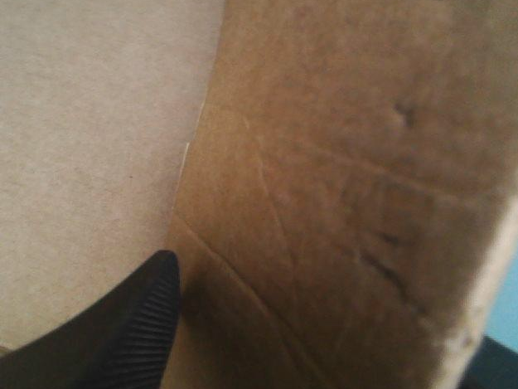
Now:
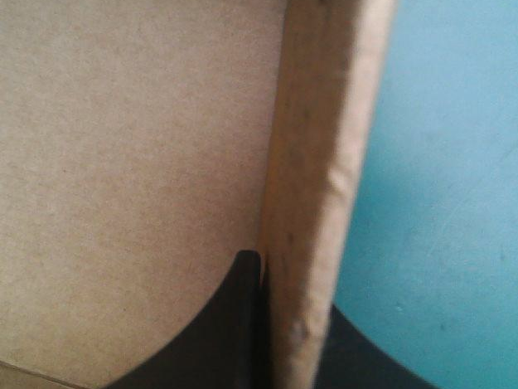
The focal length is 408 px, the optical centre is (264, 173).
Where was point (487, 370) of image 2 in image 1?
out of view
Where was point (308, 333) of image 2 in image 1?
on the gripper
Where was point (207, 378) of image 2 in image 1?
on the gripper
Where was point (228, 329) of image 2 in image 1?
on the gripper
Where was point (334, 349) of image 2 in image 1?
on the gripper
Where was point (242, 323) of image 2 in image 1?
on the gripper
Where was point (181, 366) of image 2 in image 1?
on the gripper
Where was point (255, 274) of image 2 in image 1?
on the gripper
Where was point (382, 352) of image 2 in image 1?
on the gripper
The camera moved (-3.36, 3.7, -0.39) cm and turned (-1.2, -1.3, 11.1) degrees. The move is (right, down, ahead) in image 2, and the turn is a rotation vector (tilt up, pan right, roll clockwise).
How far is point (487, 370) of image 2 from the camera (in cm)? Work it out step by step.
Same point in image 1: out of view, so can't triangulate
Depth ~ 17.7 cm
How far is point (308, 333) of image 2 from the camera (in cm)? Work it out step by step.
Same point in image 1: it moves with the camera, so can't triangulate
Depth ~ 7.7 cm
